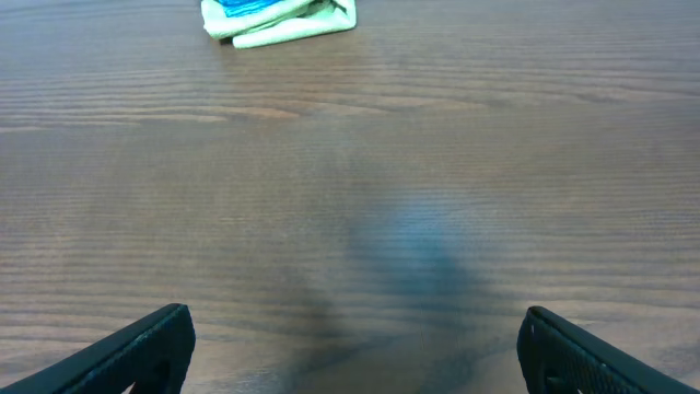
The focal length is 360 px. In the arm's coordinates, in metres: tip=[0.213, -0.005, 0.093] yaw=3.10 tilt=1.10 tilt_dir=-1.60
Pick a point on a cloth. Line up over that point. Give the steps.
Cloth: at (264, 22)
Spot straight below the gripper: (355, 389)
Error right in the picture ≈ -0.091 m
Error up in the picture ≈ 0.317 m
Picture right, in the arm's axes = (cos(yaw), sin(yaw)) = (cos(3.10), sin(3.10)) = (-0.999, 0.042)
Picture up, in the arm's axes = (-sin(yaw), cos(yaw)) = (-0.042, -0.999)
Move = error right × picture right + error up × picture up = -0.091 × (-0.999, 0.042) + 0.317 × (-0.042, -0.999) = (0.078, -0.321) m
New position = tip + move = (0.213, -0.005) + (0.078, -0.321) = (0.291, -0.326) m
Length of the move = √(0.078² + (-0.321)²) = 0.330 m
Lined up to begin with (within 0.02 m)? 0.330 ≥ 0.02, so no
